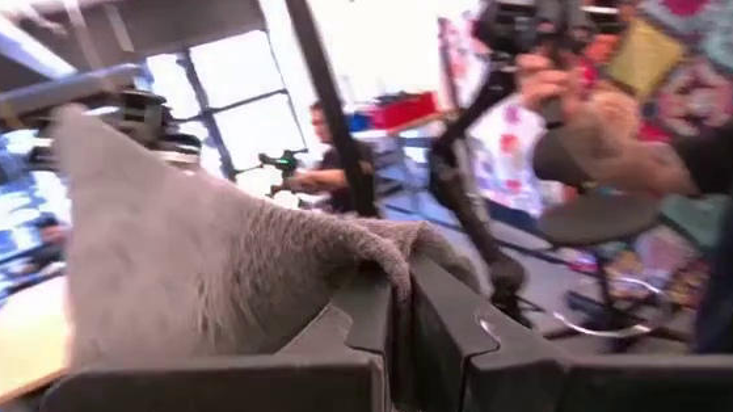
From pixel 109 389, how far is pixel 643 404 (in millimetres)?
45

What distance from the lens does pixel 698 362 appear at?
0.036 meters

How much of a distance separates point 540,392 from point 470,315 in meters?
0.031

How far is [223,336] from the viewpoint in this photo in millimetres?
105

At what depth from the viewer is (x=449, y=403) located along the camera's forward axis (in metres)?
0.067

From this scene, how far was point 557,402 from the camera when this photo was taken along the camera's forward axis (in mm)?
38

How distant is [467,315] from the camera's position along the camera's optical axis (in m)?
0.071

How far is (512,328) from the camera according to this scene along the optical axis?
67mm

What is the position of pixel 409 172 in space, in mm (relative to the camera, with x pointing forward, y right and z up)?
(3378, 340, 267)

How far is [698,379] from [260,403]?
0.037 meters

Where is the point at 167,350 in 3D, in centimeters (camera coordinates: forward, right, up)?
(10.7, -5.1, -3.7)

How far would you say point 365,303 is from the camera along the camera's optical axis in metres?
0.075

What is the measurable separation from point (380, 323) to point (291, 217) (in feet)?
0.133

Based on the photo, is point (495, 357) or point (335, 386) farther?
point (495, 357)

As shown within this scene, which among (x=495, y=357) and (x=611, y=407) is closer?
(x=611, y=407)

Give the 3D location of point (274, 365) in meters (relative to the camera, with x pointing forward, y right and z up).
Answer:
(0.035, -0.008, -0.013)

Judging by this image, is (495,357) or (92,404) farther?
(495,357)

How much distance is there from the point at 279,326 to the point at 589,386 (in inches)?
3.17

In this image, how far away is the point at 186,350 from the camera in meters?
0.106

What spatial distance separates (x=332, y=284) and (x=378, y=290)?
2.3cm

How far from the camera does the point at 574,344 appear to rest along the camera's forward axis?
1.987 meters
